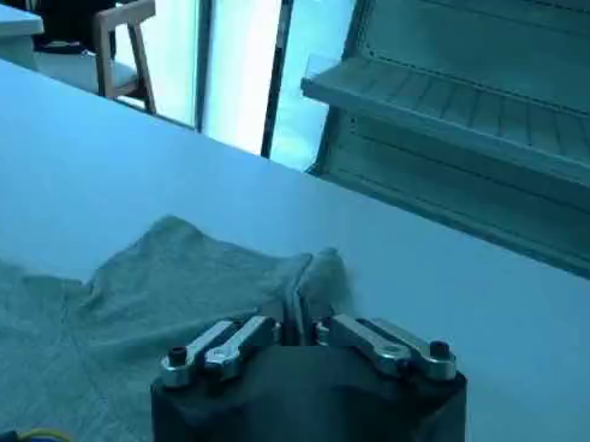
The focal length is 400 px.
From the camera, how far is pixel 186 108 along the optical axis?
1.891 m

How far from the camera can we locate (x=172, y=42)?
1.838 metres

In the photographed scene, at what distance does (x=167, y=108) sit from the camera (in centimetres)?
192.1

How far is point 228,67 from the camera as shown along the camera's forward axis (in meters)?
1.758

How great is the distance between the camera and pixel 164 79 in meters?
1.890
